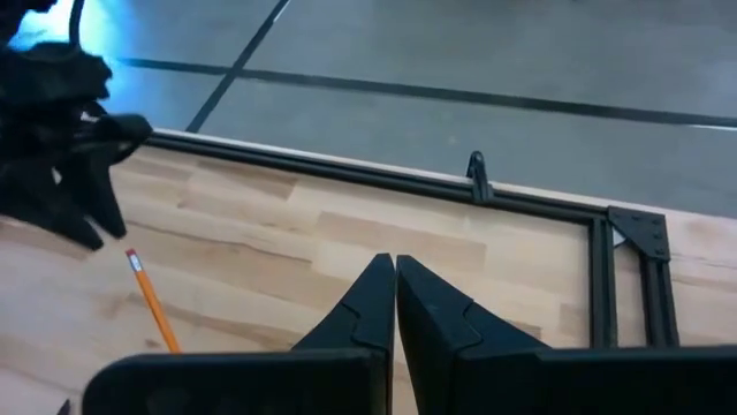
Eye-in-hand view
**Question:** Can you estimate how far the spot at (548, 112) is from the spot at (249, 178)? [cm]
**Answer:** ~171.5 centimetres

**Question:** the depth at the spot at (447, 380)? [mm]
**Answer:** ~66 millimetres

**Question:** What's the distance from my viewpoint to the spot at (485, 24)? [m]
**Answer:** ~2.279 metres

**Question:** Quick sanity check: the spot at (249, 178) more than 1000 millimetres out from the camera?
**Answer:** No

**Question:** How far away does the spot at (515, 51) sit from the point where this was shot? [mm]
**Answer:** ~2116 millimetres

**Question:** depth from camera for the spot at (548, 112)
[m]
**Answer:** ~1.840 metres

